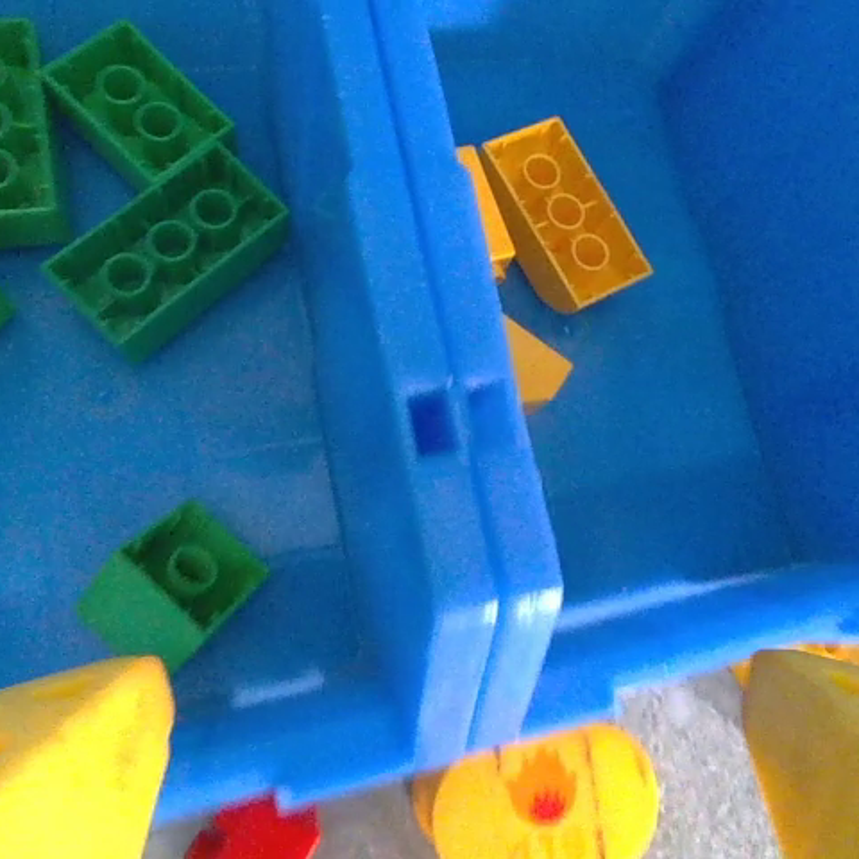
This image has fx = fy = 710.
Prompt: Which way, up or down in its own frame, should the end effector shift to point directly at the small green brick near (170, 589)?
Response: down

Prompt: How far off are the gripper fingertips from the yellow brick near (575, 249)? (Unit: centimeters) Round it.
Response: 17

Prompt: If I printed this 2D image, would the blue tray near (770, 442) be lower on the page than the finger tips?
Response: no

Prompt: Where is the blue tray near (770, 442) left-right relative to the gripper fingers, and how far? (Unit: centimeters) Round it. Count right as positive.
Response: +11

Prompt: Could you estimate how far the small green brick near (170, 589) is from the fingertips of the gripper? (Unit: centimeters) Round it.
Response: 11

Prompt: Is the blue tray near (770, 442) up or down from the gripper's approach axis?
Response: down

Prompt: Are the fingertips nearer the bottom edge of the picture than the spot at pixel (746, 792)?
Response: no

